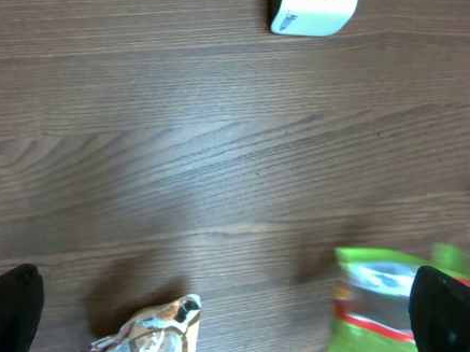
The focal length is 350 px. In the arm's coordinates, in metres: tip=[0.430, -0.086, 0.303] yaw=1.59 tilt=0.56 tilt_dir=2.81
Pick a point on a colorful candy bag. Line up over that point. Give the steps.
Colorful candy bag: pixel (159, 332)
Spot straight below the gripper: (163, 208)
Gap right in the image ≈ -0.004 m
Gap up in the image ≈ -0.117 m
Image right, in the arm's axes = (cos(yaw), sin(yaw)) = (cos(1.59), sin(1.59)) = (-0.019, 1.000)
Image up, in the arm's axes = (-sin(yaw), cos(yaw)) = (-1.000, -0.019)
Move = gap right × image right + gap up × image up = -0.004 × (-0.019, 1.000) + (-0.117) × (-1.000, -0.019) = (0.117, -0.002) m
Target = tip + move = (0.430, -0.086) + (0.117, -0.002) = (0.547, -0.088) m
Distance to move = √(0.117² + (-0.002)²) = 0.117 m
Lined up before the move (within 0.02 m)? 0.117 ≥ 0.02, so no
